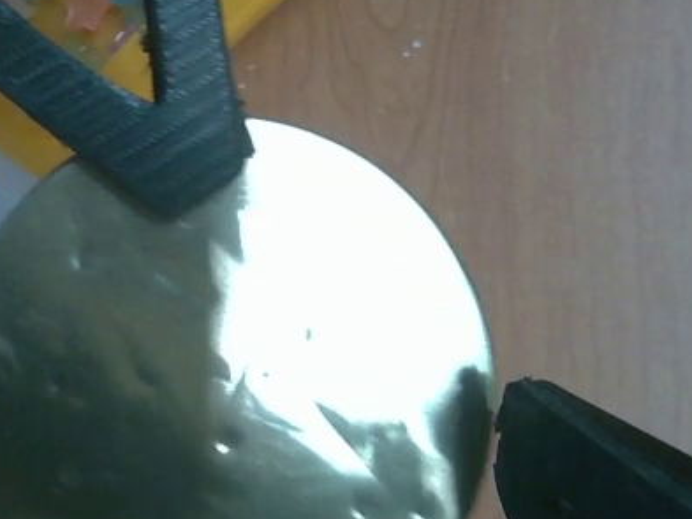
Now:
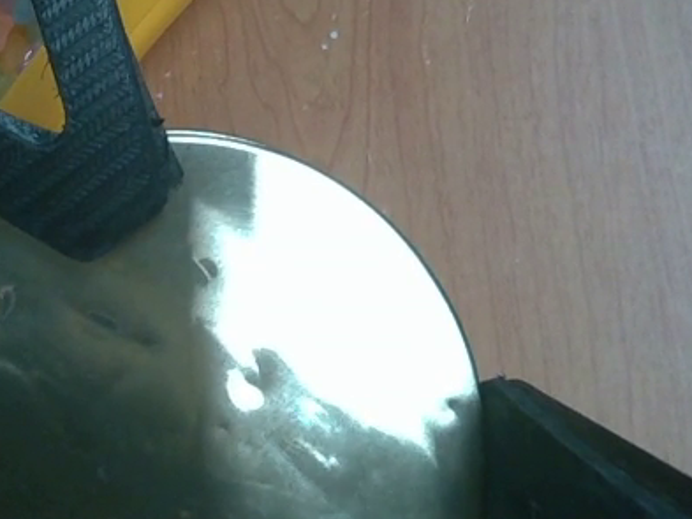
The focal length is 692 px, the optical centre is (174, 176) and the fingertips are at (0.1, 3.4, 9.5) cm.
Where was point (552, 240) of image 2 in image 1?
[613, 259]
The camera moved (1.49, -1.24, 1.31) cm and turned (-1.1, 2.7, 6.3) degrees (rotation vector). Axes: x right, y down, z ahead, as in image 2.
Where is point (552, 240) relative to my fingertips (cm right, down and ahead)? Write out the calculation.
Match in image 1: (613, 259)
Lens distortion: small
With the camera's turn undone = (613, 259) rotated by (1.1, -2.7, -6.3) degrees = (573, 198)
Parallax in y = 198 − 240 = -42 px
Pixels from centre = 198 − 176 = 22 px
Depth = (focal length × move down − pixels from centre × move ahead) / parallax = (692 × (-1.24) − 22 × 1.31) / (-42) = (-858.08 − 28.82) / (-42) = -886.9 / (-42) = 21.1 cm
Right of the camera = (x − centre x) × depth / focal length = (552 − 174) × 21.1 / 692 = 11.5 cm
Down from the camera = (y − centre y) × depth / focal length = (240 − 176) × 21.1 / 692 = 2.0 cm
Offset = (right, down, depth) − fingertips = (11.5, 2.0, 21.1) − (0.1, 3.4, 9.5) = (11.4, -1.4, 11.6) cm
Between the fingers? no
